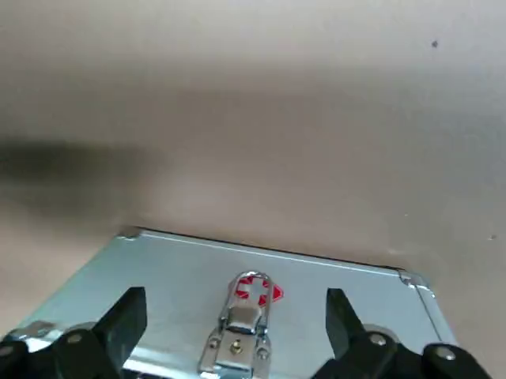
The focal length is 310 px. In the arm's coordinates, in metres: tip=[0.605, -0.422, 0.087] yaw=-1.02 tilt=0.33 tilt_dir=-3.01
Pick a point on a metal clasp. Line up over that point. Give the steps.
Metal clasp: at (238, 347)
Going straight down, the gripper lands at: (261, 210)
Gap right in the image ≈ 0.002 m
Gap up in the image ≈ -0.021 m
Image right, in the arm's axes = (cos(yaw), sin(yaw)) = (cos(-1.02), sin(-1.02)) = (0.523, -0.852)
Image up, in the arm's axes = (-sin(yaw), cos(yaw)) = (0.852, 0.523)
Move = gap right * image right + gap up * image up = 0.002 * (0.523, -0.852) + (-0.021) * (0.852, 0.523) = (-0.017, -0.013) m
Goal = tip + move = (0.605, -0.422) + (-0.017, -0.013) = (0.588, -0.435) m
Length of the move = sqrt((-0.017)^2 + (-0.013)^2) = 0.021 m
Lined up before the move (within 0.02 m)? 0.021 >= 0.02, so no
